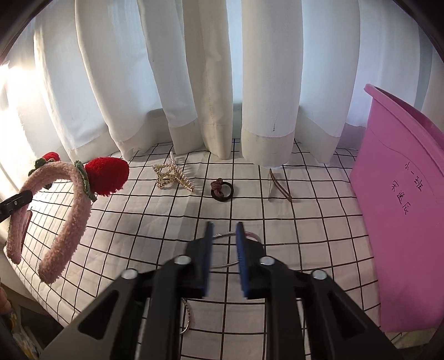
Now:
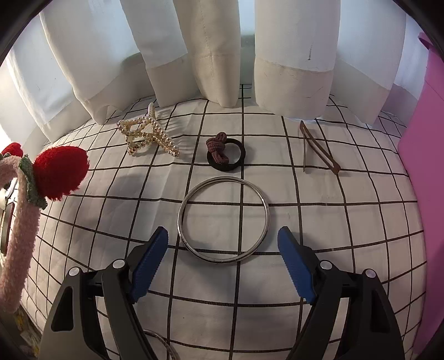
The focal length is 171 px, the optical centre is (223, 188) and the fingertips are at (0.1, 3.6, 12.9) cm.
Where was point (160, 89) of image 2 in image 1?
[177, 142]
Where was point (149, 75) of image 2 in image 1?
[171, 131]
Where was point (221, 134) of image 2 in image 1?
[219, 179]
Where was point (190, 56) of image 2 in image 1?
[199, 121]
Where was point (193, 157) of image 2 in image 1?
[202, 192]
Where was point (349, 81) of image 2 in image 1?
[310, 133]
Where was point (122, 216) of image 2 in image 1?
[157, 226]
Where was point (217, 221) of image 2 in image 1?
[217, 229]
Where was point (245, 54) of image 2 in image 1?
[236, 117]
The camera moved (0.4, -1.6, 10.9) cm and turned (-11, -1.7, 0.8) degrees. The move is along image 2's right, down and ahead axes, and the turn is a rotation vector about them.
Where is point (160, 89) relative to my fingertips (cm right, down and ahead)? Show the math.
Same point in image 1: (177, 142)
Lens distortion: too large to triangulate
Depth by eye ≈ 19.6 cm
Right of the camera ≈ -8.7 cm
Down from the camera ≈ -13.7 cm
From the fingertips = (right, down, depth) - fingertips = (-8.7, -13.7, 19.6) - (0.1, 3.6, 12.9) = (-8.8, -17.3, 6.7) cm
Would closing now pinch that exact spot? no
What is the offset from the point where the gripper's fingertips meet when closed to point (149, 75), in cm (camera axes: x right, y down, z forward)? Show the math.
Same point in image 1: (171, 131)
Lens distortion: too large to triangulate
Depth by eye ≈ 17.5 cm
Right of the camera ≈ -9.7 cm
Down from the camera ≈ -15.1 cm
From the fingertips = (right, down, depth) - fingertips = (-9.7, -15.1, 17.5) - (0.1, 3.6, 12.9) = (-9.8, -18.7, 4.6) cm
Would closing now pinch that exact spot? no
